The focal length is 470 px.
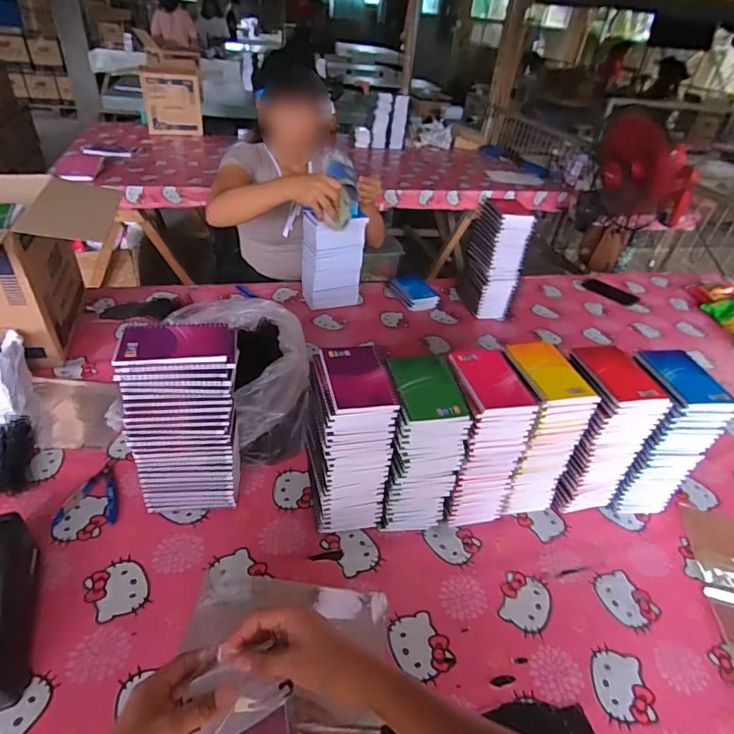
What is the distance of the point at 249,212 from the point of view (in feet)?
3.563

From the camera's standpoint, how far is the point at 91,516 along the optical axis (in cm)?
71.4

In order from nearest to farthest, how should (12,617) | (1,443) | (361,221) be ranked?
(12,617) → (1,443) → (361,221)

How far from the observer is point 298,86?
124.7 cm

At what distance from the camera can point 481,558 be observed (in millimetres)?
726

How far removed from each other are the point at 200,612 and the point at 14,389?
547 millimetres

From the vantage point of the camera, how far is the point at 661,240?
219.0 centimetres

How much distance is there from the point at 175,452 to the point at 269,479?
18.7cm

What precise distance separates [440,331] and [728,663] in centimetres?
86.7

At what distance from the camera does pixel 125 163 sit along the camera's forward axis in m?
2.207

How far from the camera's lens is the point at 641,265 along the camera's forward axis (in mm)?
2273

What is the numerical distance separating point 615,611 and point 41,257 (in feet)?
3.870

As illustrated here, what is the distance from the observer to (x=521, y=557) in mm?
730

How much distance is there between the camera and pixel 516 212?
3.971 ft

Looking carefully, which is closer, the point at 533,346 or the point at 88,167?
the point at 533,346

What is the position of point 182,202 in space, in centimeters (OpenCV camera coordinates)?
(-81.6, -72.8, 207.8)

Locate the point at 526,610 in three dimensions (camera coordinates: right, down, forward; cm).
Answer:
(22.6, 34.5, 66.7)

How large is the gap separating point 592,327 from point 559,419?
80.7 centimetres

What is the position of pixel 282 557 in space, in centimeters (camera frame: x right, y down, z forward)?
(-12.5, 28.2, 69.5)

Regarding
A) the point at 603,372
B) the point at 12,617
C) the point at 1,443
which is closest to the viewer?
the point at 12,617

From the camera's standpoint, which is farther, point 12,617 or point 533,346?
point 533,346

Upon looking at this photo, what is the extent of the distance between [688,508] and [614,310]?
766 mm

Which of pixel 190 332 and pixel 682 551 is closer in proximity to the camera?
pixel 190 332
